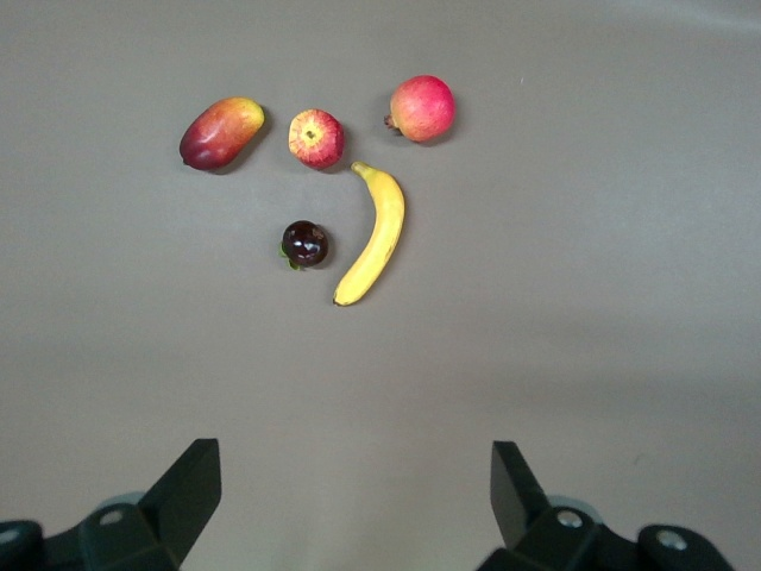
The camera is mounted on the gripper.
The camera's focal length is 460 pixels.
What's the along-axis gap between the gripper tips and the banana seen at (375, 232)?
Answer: ~436 mm
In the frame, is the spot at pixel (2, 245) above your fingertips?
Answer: yes
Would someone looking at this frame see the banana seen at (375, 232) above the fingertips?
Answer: yes
